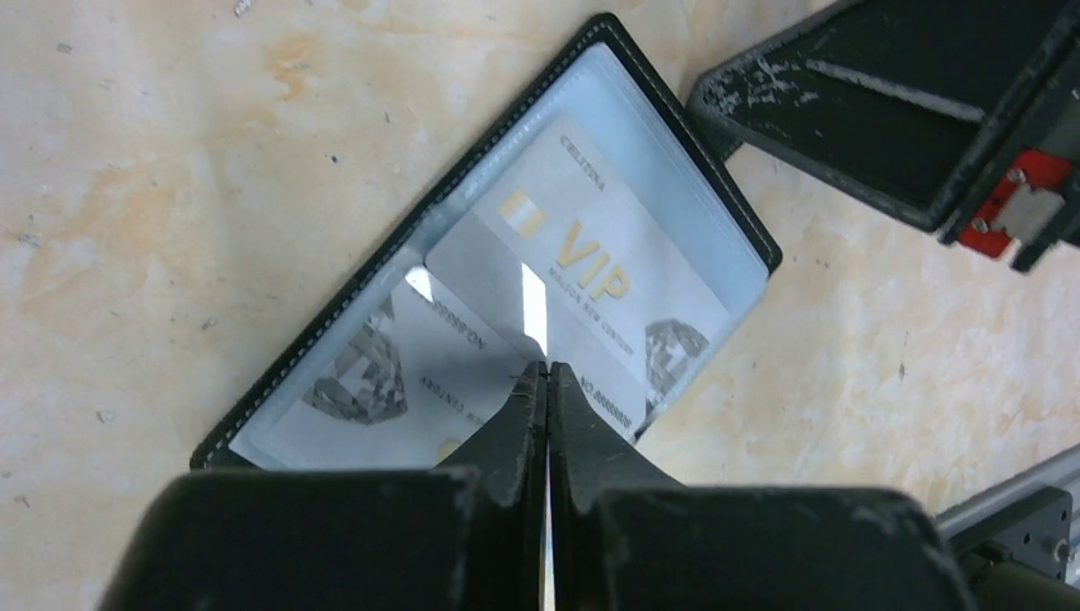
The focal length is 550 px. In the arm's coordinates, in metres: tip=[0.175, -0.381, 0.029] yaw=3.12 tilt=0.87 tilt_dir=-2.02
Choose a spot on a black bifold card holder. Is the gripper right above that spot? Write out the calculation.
Black bifold card holder: at (582, 253)
Spot straight below the gripper: (524, 365)
Offset right in the image ≈ 0.014 m
Offset up in the image ≈ 0.033 m
Image right, in the arm's axes = (cos(yaw), sin(yaw)) = (cos(3.12), sin(3.12)) = (-1.000, 0.022)
Image up, in the arm's axes = (-sin(yaw), cos(yaw)) = (-0.022, -1.000)
Move = offset right · image right + offset up · image up = 0.014 · (-1.000, 0.022) + 0.033 · (-0.022, -1.000) = (-0.015, -0.033) m
New position = tip + move = (0.175, -0.381) + (-0.015, -0.033) = (0.160, -0.414) m
Distance to move = √((-0.015)² + (-0.033)²) = 0.036 m
Lined up (within 0.02 m)? 0.036 ≥ 0.02, so no
